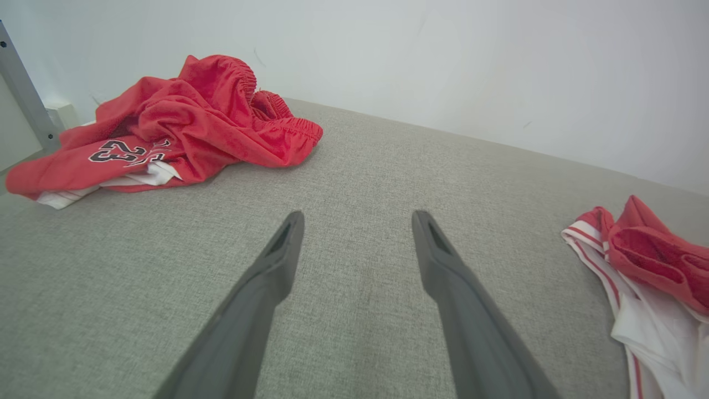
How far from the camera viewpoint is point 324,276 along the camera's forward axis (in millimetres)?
180

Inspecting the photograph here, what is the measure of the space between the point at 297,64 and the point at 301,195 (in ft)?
1.450

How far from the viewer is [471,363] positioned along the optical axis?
60 millimetres

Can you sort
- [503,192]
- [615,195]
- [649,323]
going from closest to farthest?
[649,323], [503,192], [615,195]

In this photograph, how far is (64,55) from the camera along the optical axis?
59.9 centimetres

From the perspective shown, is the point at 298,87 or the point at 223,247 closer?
the point at 223,247

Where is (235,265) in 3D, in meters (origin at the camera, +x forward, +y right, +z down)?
(0.178, -0.080, 0.036)

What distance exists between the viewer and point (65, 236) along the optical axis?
0.179 m

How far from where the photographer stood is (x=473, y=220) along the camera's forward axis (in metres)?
0.238

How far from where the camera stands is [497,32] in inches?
18.63

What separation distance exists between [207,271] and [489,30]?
58.6cm

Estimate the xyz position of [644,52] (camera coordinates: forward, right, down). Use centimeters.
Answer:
(45.0, 52.7, -29.0)

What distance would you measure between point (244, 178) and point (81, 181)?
0.383 feet

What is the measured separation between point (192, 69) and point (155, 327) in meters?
0.235

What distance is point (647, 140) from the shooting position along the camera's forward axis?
1.744ft

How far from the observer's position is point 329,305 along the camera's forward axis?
16.7 cm

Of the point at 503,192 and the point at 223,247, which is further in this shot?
the point at 503,192

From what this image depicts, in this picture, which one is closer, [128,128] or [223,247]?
[223,247]

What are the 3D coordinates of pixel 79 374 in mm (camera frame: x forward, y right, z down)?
(127, -141, 84)

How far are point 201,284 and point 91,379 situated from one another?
6.8 centimetres

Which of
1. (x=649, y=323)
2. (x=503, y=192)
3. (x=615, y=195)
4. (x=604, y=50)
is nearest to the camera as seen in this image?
(x=649, y=323)

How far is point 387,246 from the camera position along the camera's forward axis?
0.669 ft

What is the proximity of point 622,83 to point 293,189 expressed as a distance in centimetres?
65.8
